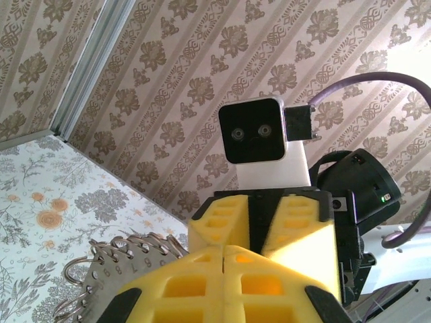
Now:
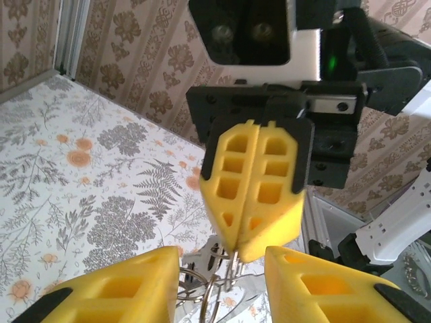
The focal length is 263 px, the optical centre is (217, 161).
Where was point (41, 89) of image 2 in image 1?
[30, 146]
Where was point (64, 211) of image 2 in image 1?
[14, 278]
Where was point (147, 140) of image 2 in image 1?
[126, 208]
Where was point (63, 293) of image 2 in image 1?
on the gripper
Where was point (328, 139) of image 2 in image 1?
moved
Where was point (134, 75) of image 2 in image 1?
[125, 144]
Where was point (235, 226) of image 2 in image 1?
moved
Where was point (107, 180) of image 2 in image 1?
[74, 246]
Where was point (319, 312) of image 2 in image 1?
on the gripper
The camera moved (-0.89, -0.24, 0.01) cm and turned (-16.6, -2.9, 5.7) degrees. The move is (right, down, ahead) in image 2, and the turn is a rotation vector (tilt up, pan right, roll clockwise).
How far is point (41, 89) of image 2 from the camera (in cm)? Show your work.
Same point in image 1: (30, 146)
Lens distortion: small
With the camera's turn undone = (30, 146) rotated by (16.6, 2.9, -5.7) degrees = (36, 87)
Parallax in x = 36 - 41 = -5 px, too small to triangulate
Estimated depth ≈ 55.9 cm
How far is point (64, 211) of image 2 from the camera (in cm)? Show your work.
Same point in image 1: (14, 278)
Lens distortion: small
With the camera's turn undone = (14, 278) rotated by (16.6, 2.9, -5.7) degrees = (58, 209)
Parallax in x = 58 - 64 = -6 px, too small to triangulate
Estimated depth ≈ 40.6 cm
